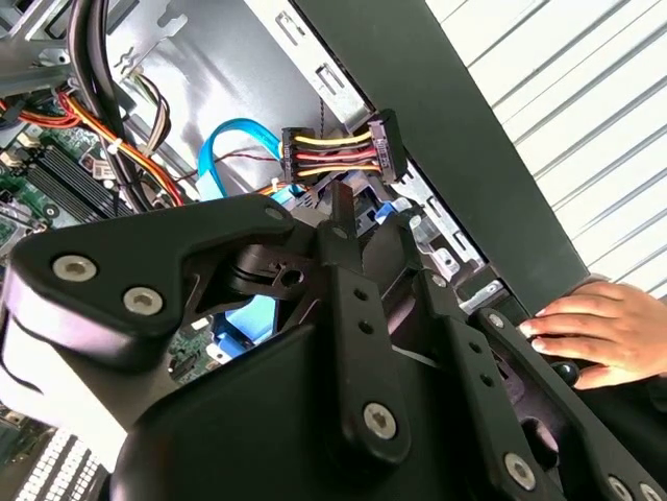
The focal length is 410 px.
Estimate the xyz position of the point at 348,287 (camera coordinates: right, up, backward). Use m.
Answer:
(0.004, -0.009, -0.093)

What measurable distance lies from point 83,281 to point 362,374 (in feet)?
0.159

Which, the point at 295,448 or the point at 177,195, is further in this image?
the point at 177,195

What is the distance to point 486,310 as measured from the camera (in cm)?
12.1

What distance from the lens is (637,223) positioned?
0.392m

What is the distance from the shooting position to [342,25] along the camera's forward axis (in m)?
0.143

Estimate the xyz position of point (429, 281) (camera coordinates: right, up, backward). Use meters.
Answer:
(0.029, -0.010, -0.121)

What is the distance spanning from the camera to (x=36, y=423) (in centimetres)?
36.3

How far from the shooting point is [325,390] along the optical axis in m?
0.073

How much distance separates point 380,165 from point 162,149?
23.5 centimetres

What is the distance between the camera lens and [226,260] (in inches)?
4.16

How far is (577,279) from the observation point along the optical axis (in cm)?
20.0

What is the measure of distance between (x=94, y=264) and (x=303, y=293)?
5.9 centimetres

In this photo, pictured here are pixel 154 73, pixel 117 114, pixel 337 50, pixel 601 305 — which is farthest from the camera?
pixel 601 305

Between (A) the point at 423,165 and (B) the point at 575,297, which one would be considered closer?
(A) the point at 423,165

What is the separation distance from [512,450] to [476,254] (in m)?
0.133

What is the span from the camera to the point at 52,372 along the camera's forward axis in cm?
6.6

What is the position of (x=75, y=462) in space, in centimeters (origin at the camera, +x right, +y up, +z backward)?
(-23.8, -19.9, -37.8)

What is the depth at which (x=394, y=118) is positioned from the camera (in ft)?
0.498

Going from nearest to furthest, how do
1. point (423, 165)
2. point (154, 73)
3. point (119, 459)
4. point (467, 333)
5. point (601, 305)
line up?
point (119, 459), point (467, 333), point (423, 165), point (154, 73), point (601, 305)

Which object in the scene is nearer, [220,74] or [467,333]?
[467,333]

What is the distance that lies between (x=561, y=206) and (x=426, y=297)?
12.93 inches

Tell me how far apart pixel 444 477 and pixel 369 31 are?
5.43 inches
